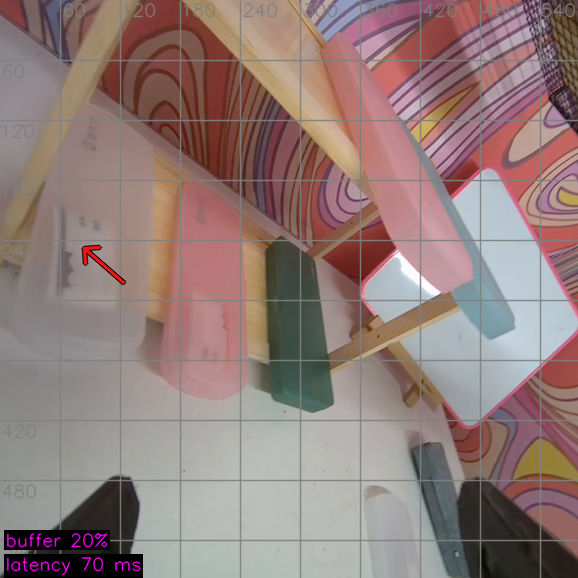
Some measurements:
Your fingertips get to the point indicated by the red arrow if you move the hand 0.149 meters left, 0.012 meters up and 0.164 meters forward.
